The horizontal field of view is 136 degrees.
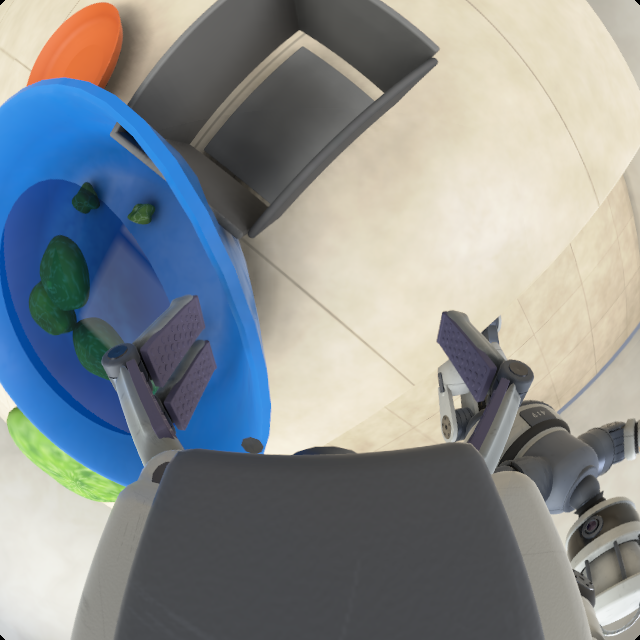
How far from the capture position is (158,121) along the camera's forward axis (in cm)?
14.4

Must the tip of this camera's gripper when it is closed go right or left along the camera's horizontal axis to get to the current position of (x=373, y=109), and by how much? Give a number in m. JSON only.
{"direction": "right", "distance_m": 0.030}

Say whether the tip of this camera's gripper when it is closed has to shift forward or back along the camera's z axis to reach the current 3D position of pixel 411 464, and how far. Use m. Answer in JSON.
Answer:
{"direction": "back", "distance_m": 0.113}

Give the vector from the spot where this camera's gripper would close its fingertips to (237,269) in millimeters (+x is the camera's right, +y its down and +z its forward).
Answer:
(-50, -35, 21)

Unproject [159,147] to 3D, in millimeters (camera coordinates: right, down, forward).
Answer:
(-86, -92, 106)

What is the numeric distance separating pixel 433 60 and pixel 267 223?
0.157 metres

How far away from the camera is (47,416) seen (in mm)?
286

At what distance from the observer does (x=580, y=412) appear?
5.061 ft

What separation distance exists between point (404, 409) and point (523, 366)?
164.2 cm

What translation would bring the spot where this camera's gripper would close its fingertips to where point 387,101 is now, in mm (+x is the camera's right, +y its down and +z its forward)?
(38, -134, -13)

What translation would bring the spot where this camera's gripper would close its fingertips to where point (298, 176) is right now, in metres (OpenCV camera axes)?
(-0.014, -0.089, 0.011)

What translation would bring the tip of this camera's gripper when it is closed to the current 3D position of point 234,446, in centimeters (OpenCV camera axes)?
(-9.9, 13.9, 14.2)

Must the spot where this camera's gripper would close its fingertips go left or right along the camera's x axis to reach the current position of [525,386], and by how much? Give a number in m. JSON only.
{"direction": "right", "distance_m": 0.073}

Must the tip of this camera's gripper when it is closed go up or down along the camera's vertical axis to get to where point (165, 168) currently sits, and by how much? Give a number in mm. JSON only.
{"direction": "up", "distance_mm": 84}

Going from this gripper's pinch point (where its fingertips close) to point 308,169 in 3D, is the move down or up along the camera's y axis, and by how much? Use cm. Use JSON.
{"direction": "up", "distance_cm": 9.3}

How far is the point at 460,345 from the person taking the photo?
0.108 metres

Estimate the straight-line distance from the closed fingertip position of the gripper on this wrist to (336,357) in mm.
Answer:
288

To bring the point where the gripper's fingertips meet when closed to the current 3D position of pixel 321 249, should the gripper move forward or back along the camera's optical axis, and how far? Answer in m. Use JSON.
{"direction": "forward", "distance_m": 0.203}

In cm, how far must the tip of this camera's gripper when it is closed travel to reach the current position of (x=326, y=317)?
25.0
